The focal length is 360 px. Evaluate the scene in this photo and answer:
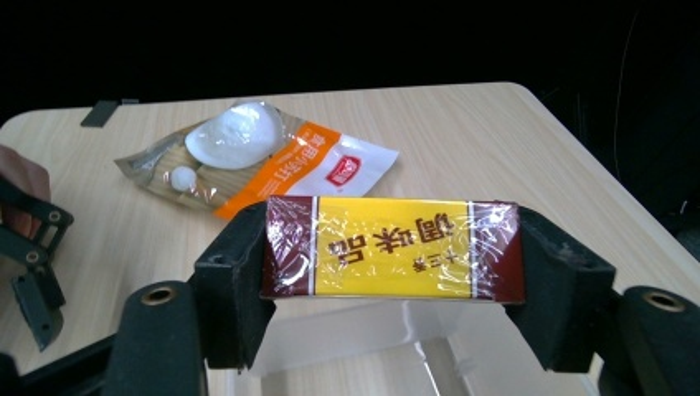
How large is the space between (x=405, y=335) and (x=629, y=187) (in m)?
1.238

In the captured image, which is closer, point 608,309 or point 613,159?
point 608,309

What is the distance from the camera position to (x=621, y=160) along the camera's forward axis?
1.139 metres

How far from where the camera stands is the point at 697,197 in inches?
38.10

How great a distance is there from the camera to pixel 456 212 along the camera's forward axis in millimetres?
83

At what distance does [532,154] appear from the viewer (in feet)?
1.275

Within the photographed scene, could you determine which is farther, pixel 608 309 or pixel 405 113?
pixel 405 113

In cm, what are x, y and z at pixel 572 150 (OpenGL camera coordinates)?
(24.8, 5.2, -39.8)

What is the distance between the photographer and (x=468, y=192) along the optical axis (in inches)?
13.47

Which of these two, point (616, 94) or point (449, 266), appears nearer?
point (449, 266)

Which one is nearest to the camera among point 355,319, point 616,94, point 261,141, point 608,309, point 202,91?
point 608,309

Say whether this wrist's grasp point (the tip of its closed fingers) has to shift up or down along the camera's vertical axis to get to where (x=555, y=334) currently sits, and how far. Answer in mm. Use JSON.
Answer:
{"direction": "down", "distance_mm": 20}

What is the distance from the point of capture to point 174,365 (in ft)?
0.161

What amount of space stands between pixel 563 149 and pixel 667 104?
903 millimetres

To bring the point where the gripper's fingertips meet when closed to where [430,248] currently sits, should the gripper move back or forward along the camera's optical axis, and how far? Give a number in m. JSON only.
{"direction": "back", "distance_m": 0.032}

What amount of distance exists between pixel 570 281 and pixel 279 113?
325 millimetres

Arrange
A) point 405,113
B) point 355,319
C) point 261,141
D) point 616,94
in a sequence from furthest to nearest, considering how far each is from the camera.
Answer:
point 616,94 → point 405,113 → point 261,141 → point 355,319

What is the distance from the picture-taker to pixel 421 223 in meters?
0.082

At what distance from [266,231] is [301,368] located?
0.575ft

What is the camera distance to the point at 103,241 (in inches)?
11.00

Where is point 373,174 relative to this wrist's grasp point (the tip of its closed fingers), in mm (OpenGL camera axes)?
(14, 29, -223)

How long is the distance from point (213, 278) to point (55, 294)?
18.5cm

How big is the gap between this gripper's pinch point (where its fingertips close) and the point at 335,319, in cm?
10.3

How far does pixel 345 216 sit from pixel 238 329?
0.106 ft

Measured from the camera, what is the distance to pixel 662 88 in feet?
3.276

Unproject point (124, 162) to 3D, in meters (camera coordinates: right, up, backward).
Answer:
(-0.198, 0.031, -0.314)

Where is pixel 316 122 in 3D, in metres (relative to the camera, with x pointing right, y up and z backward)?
(-0.037, 0.083, -0.400)
